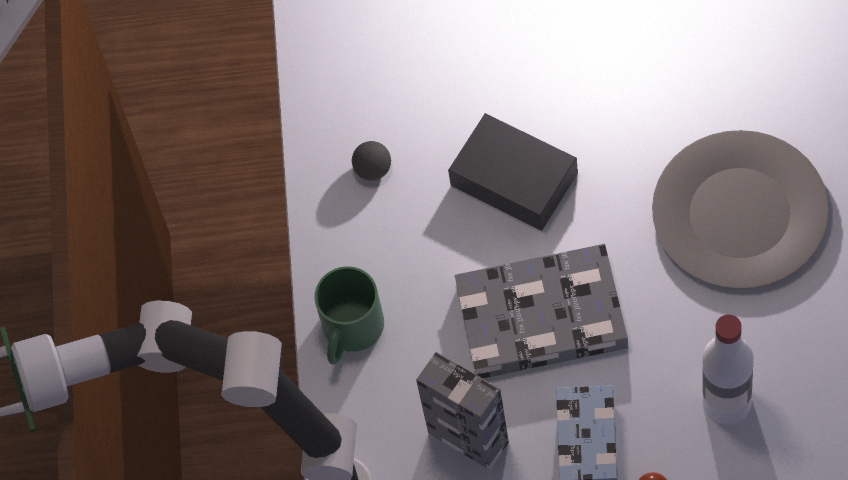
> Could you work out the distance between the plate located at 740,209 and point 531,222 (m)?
The 3D distance between the plate located at 740,209 and point 531,222 comes to 0.26 metres.
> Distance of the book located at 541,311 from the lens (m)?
Relative to the camera, the book located at 541,311 sits at a depth of 3.71 metres.
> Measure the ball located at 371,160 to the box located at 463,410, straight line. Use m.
The actual distance between the ball located at 371,160 and the box located at 463,410 is close to 0.43 metres.
